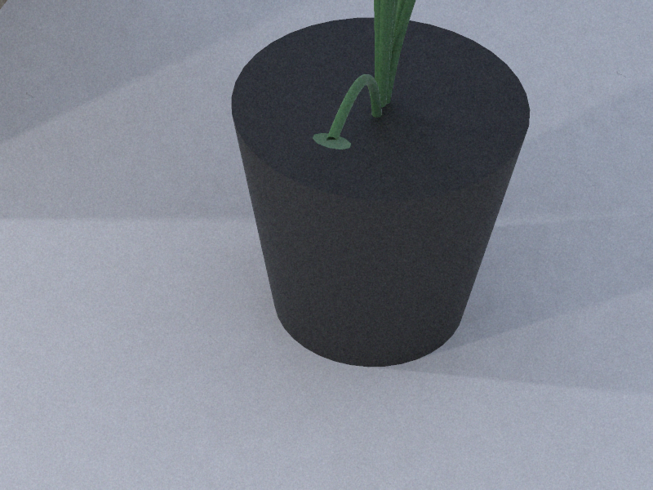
From this vantage point, how far off is the surface at (423, 229)? Tell me briefly.
73.8 centimeters from the camera.
From this vantage point, how far off is the surface at (533, 171)? Tell me briefly.
91.1 centimeters from the camera.
From this vantage point, how far off is the surface at (504, 229)? Tell me briefly.
87.9 centimeters from the camera.
From this vantage point, how far off is the surface at (279, 69)? Tell me briefly.
78.2 centimeters from the camera.
From this vantage point, how far off is the surface at (414, 260)? Tell me briefly.
75.3 centimeters from the camera.
From this vantage point, how far off is the surface at (530, 103)? Tell me briefly.
95.2 centimeters from the camera.
